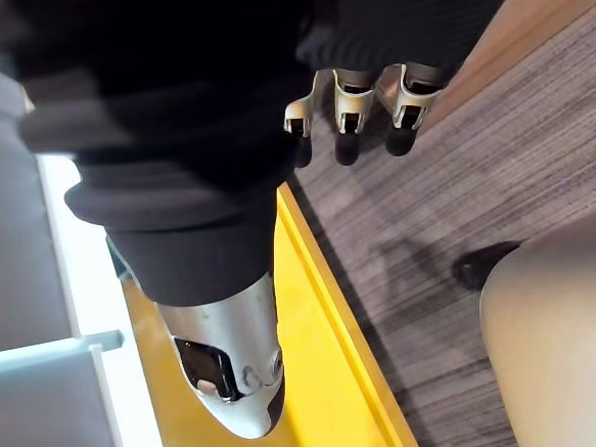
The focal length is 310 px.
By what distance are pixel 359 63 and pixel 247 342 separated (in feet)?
0.222

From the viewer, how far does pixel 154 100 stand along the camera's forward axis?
4.2 cm

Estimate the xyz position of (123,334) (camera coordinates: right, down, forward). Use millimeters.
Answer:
(-537, 344, 955)

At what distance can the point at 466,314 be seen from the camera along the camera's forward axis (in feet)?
1.711

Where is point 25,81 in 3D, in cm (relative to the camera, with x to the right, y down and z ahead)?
(-3.6, -1.9, 4.1)

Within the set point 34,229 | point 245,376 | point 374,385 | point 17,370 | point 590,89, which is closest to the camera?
point 245,376

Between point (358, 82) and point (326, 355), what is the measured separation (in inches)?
14.96

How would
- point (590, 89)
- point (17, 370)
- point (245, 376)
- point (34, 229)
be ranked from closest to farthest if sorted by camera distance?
point (245, 376) → point (590, 89) → point (17, 370) → point (34, 229)

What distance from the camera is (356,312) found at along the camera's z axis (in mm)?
623

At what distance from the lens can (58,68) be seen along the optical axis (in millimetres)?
39

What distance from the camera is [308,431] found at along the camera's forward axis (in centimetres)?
42.7

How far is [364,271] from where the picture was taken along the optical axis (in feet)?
2.040

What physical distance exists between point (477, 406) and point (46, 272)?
1082 millimetres

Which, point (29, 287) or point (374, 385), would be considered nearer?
point (374, 385)

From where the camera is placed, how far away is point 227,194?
0.049 meters

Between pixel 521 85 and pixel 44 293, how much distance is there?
3.900 feet

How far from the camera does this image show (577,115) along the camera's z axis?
475 mm

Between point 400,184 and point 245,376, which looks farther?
point 400,184

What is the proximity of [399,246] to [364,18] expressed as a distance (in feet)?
1.866

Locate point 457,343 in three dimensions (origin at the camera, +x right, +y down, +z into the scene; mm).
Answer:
(273, 205, 524)

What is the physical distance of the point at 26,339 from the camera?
0.772 meters

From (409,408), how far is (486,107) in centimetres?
54.8

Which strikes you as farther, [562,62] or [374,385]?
[562,62]
